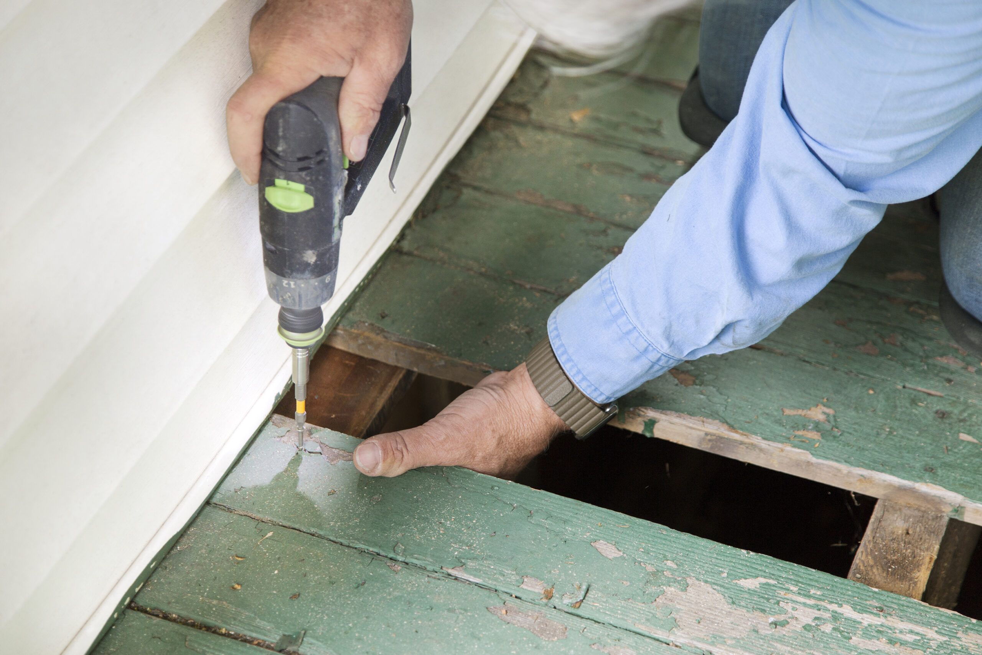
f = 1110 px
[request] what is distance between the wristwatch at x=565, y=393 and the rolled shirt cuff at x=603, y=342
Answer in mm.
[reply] 59mm
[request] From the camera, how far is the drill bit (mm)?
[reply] 815mm
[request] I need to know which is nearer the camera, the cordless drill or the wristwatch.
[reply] The cordless drill
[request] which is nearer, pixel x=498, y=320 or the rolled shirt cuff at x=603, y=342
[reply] The rolled shirt cuff at x=603, y=342
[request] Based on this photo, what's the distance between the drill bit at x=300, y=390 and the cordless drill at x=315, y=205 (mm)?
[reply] 165mm
